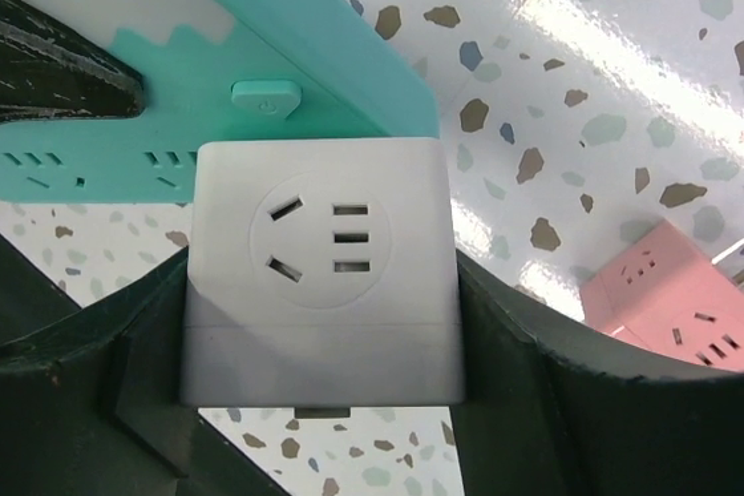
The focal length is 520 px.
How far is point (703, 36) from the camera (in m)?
0.245
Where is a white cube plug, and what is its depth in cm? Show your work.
Pixel: (323, 303)
Edge pixels: (189, 273), (456, 273)
Span in the image = 456 - 189 = 267 px
True span ≈ 5.6 cm
Distance from the camera = focal length × true span / span in the image = 520 × 5.6 / 267 = 10.9 cm
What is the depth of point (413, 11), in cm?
28.8
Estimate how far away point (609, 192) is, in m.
0.274
